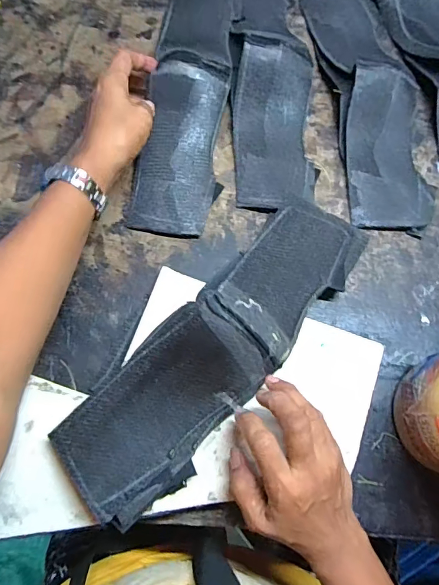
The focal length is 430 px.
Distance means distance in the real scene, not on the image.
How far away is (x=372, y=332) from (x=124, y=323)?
24.6 centimetres

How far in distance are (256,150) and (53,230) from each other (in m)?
0.25

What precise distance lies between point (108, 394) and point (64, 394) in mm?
51

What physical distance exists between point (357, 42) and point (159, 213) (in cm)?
33.0

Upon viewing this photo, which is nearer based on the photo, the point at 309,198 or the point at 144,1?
the point at 309,198

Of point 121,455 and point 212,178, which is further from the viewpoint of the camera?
point 212,178

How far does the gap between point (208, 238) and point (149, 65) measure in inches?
7.24

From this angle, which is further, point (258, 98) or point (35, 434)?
point (258, 98)

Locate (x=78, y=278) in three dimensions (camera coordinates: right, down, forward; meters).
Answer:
(-0.141, -0.014, 0.430)

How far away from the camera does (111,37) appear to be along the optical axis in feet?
1.76

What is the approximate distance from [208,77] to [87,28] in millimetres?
192

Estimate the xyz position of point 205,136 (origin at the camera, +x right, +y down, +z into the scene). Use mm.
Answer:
(-14, -165, 469)

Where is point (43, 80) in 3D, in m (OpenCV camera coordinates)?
(-0.201, -0.241, 0.509)

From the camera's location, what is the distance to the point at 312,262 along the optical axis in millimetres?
409

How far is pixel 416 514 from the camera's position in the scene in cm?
36.6

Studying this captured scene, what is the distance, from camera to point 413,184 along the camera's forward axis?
46.8cm

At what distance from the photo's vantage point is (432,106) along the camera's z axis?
1.659 ft

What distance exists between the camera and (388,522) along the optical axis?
362mm

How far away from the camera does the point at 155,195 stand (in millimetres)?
455

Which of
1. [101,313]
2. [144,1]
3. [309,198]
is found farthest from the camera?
[144,1]

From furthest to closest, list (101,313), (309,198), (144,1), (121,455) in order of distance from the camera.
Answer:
(144,1) > (309,198) > (101,313) > (121,455)

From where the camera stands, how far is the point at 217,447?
0.36 m

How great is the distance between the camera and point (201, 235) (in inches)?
17.67
